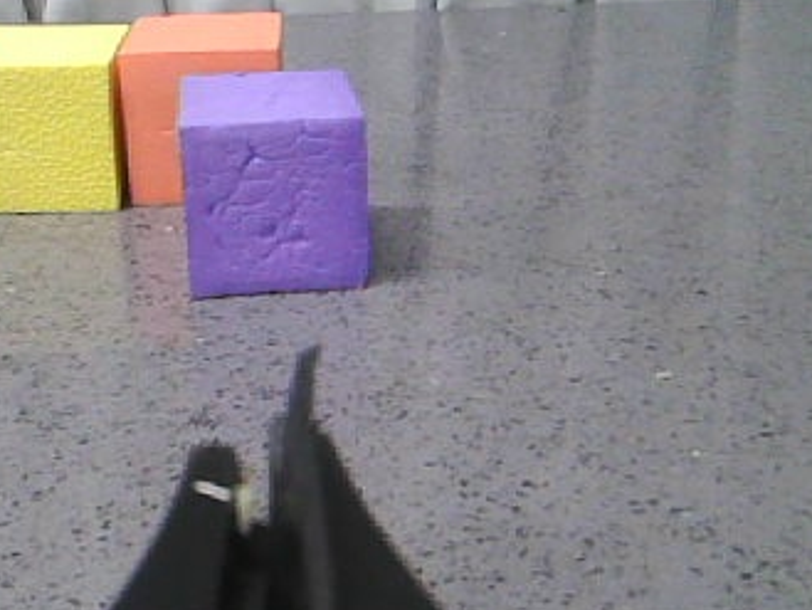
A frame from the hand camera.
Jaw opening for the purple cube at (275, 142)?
5.6 cm.
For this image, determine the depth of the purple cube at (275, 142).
37.4 cm.
